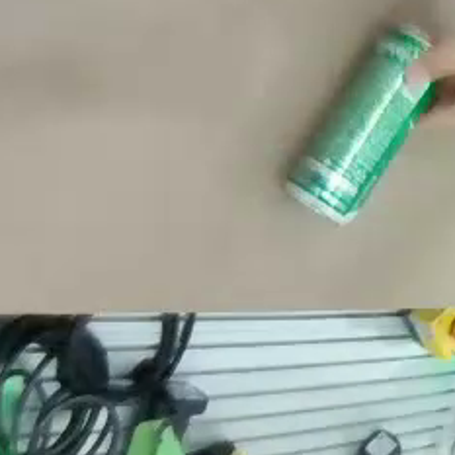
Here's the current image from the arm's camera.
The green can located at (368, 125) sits 458 mm from the camera.
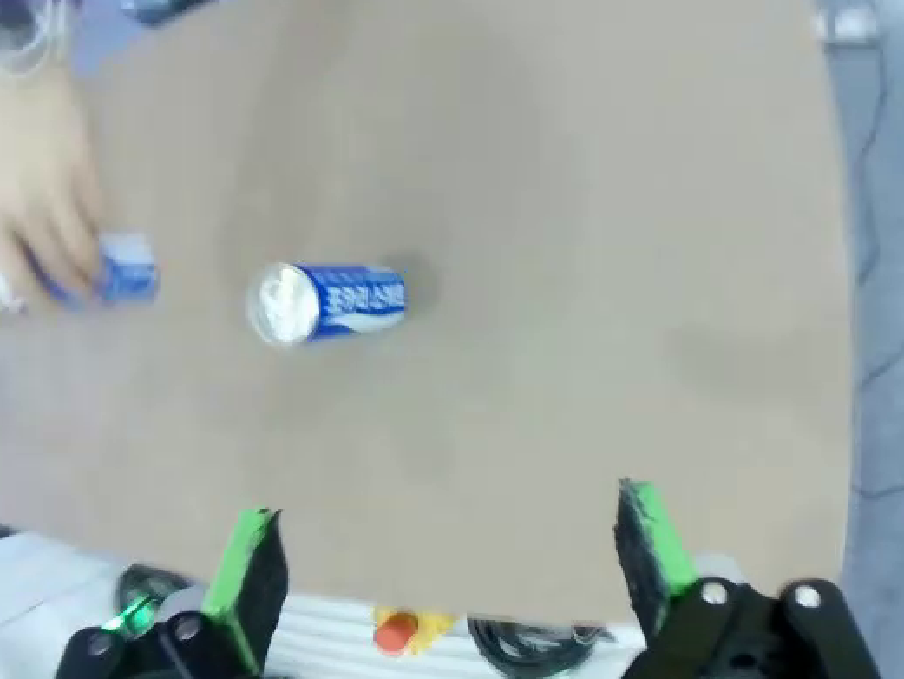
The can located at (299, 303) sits 375 mm from the camera.
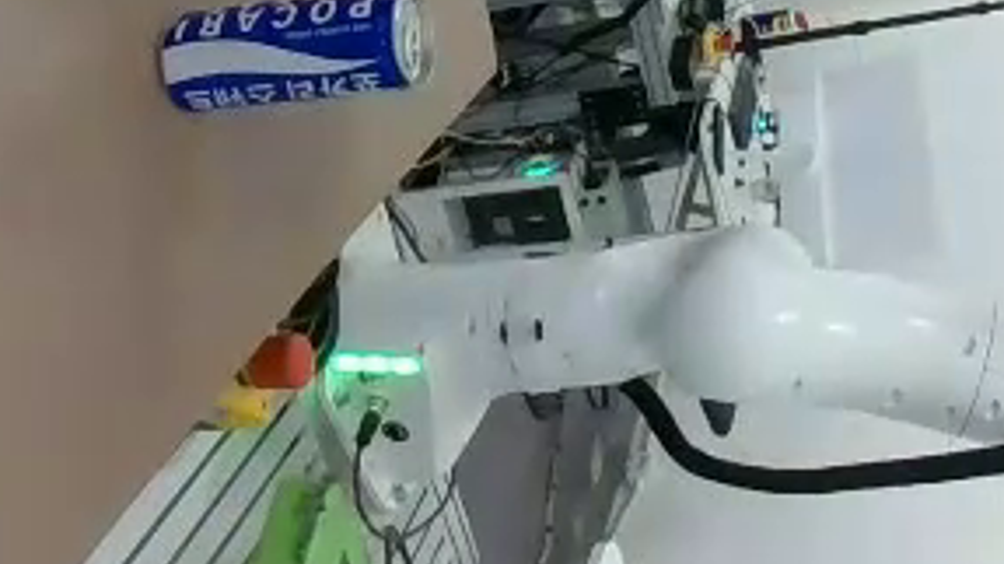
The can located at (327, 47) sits 593 mm from the camera.
